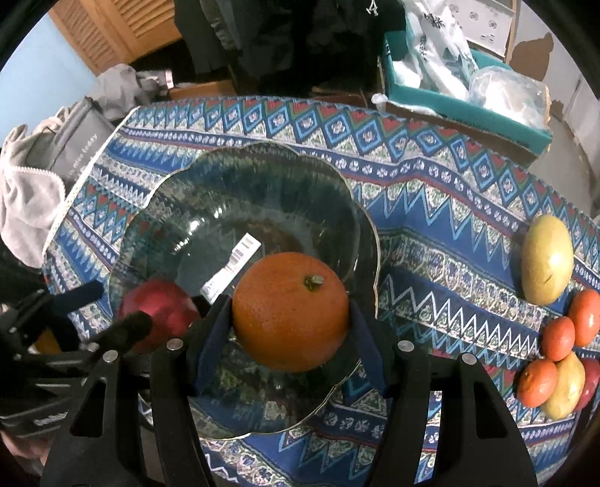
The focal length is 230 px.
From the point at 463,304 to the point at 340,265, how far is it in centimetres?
10.5

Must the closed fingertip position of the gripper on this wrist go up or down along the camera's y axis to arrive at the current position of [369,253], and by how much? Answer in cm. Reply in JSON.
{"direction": "up", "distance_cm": 3.0}

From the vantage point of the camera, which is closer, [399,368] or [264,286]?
[399,368]

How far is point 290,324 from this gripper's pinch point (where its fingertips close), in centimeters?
3.7

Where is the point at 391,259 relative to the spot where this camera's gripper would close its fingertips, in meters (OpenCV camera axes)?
(0.069, -0.025, 0.021)

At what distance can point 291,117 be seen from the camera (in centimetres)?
24.3

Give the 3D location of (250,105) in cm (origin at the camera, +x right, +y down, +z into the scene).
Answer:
(-5.2, -17.9, 26.2)

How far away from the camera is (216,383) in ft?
0.548

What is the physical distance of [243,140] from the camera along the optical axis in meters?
0.259

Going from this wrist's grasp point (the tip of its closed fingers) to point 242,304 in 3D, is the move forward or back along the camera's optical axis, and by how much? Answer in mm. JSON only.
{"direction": "back", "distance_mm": 27}

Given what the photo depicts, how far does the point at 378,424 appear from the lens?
114 mm

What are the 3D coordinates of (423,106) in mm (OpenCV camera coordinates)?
(210, -213, 272)

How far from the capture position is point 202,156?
8.09 inches

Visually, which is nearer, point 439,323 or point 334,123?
point 439,323

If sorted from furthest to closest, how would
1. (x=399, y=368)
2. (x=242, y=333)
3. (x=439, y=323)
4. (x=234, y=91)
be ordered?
(x=234, y=91) > (x=439, y=323) > (x=242, y=333) > (x=399, y=368)

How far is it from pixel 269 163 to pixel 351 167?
0.261 feet

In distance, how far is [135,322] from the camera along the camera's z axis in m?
0.112

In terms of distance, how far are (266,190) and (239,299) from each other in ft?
0.399

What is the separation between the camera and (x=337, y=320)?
0.099 meters

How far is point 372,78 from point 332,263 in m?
0.561

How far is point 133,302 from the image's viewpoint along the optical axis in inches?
5.59

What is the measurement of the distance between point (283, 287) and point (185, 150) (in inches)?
10.92

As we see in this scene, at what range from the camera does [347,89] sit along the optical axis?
556mm

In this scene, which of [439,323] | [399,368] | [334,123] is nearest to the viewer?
[399,368]

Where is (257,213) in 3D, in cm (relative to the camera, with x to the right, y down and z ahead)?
(-3.0, -2.7, 21.3)

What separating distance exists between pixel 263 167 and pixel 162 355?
17.1 cm

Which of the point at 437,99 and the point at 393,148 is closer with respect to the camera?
the point at 393,148
